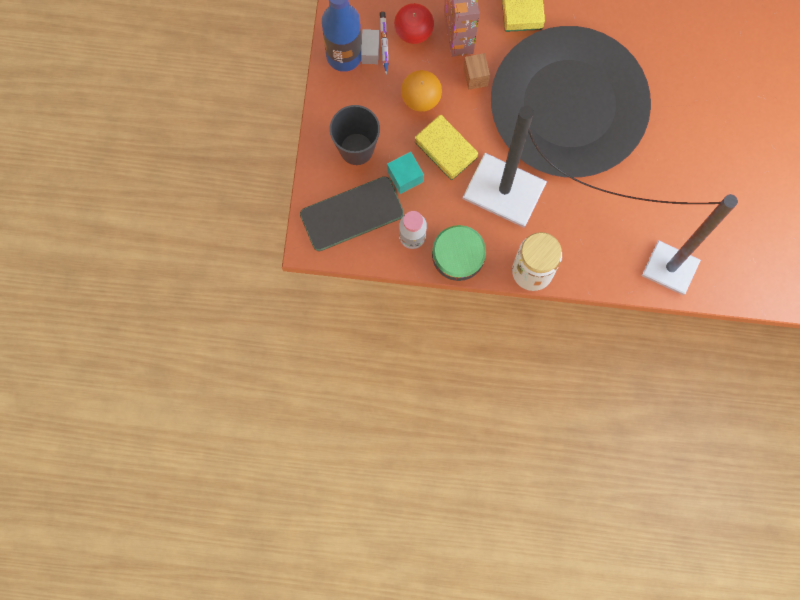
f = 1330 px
how far away is the block seen at 476,71 from the camera in this shot
Use m.

About 2.15 m

How far is the cup seen at 355,133 from where the picture was taken? Use m.

About 2.17 m

Would you say the phone seen at 351,213 or the spot at pixel 456,499 is farther from the camera?

The spot at pixel 456,499

What's the distance from my viewpoint to the sponge seen at 446,147? Use m.

About 2.15 m

Tell me if the spot at pixel 638,83 is nearer to the camera than 4 m. True or false?

True

Say the depth of the spot at pixel 3,336. Use m.

About 2.75 m

Tell me which of the spot at pixel 335,323 and the spot at pixel 481,77 is more distant from the lens.

The spot at pixel 335,323

Find the distance between the spot at pixel 464,55 and the camera. Use m.

About 2.21 m

